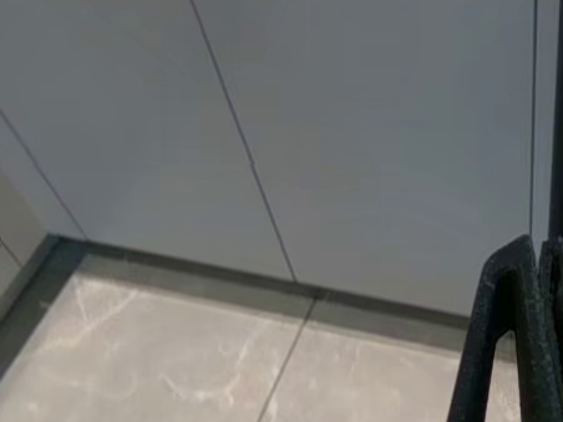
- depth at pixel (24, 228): 1.181 meters
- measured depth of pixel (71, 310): 1.244 meters
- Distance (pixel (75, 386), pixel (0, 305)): 0.143 meters
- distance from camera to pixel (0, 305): 1.171 meters
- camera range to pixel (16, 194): 1.166 meters
